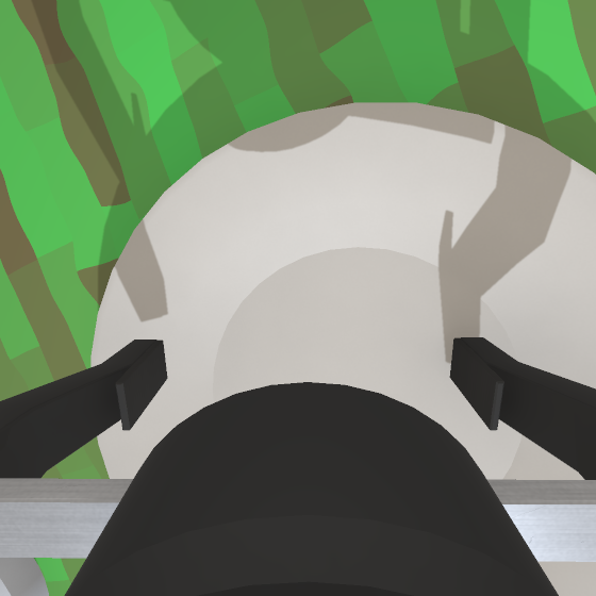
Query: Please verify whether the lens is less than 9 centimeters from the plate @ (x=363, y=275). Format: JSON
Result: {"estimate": false}
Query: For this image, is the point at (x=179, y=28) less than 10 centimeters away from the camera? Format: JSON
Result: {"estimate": false}
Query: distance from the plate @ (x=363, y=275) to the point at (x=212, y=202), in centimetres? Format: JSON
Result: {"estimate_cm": 6.4}
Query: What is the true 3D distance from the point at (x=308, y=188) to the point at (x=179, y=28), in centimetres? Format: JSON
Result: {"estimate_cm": 8.8}
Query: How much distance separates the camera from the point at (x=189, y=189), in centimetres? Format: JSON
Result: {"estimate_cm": 14.3}
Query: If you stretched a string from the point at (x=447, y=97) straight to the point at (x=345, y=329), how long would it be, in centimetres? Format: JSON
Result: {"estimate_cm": 9.4}
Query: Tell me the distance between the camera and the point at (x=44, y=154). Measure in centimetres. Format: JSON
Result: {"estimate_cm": 17.7}
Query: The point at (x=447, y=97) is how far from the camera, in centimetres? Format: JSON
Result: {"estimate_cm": 14.0}
